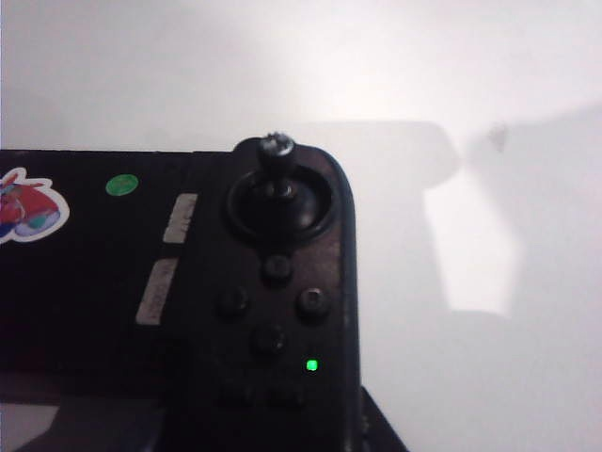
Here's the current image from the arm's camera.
Relative to where the hand is now, is the green light at column 312, row 363 left or right?
A) right
B) left
A
Does the cartoon sticker at column 34, row 211 lie on the left-hand or right-hand side of the gripper?
A) left
B) right
A
Ignoring left-right and up-down, how far ahead of the fingers along the gripper's axis is the cartoon sticker at column 34, row 211?
A) 1.0 cm
B) 1.7 cm
C) 5.2 cm
D) 2.9 cm
C
